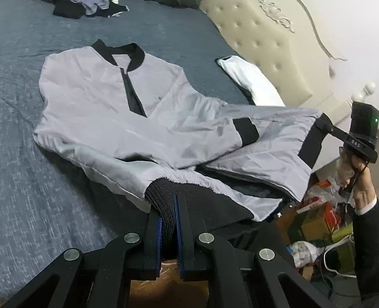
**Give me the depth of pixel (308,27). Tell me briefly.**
From the lens, pixel (308,27) is about 745 mm away.

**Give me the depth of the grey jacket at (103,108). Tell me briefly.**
From the lens, the grey jacket at (103,108) is about 404 mm away.

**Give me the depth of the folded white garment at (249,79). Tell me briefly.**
From the lens, the folded white garment at (249,79) is about 818 mm away.

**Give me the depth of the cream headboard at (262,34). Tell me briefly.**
From the lens, the cream headboard at (262,34) is about 939 mm away.

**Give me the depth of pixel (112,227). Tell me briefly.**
From the lens, pixel (112,227) is about 309 mm away.

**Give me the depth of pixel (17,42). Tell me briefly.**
From the lens, pixel (17,42) is about 312 mm away.

